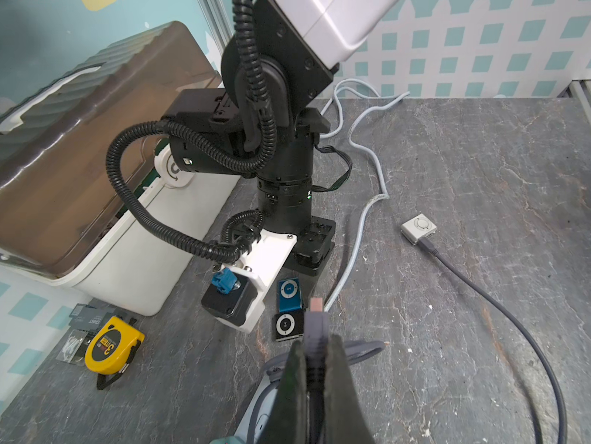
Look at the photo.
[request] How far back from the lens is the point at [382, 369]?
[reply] 26.2 cm
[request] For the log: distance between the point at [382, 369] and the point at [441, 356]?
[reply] 6.3 cm
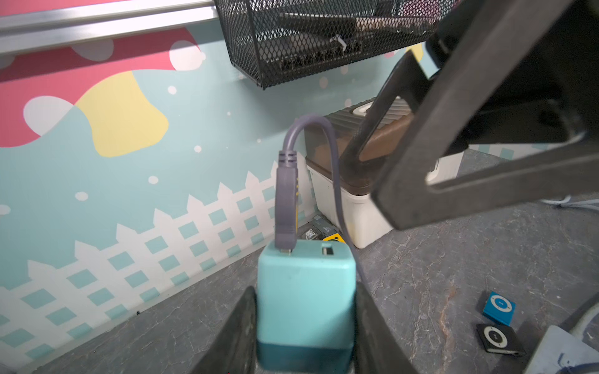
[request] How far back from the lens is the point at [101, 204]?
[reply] 34.3 cm
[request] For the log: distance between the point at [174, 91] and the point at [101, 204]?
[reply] 21.2 cm
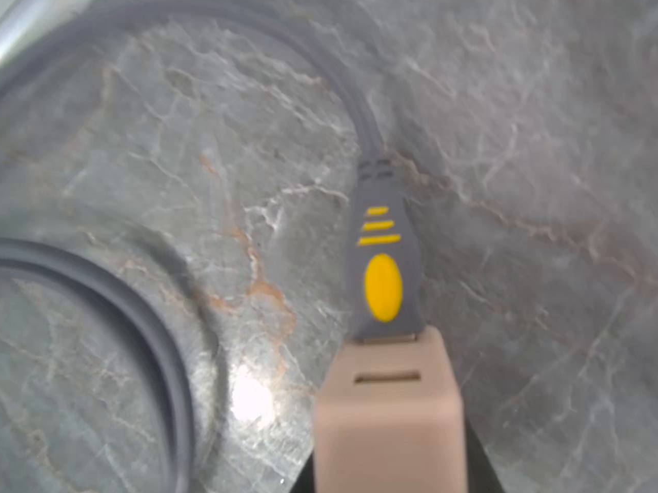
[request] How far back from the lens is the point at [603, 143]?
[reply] 7.5 cm
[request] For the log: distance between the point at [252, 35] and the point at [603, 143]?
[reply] 9.3 cm
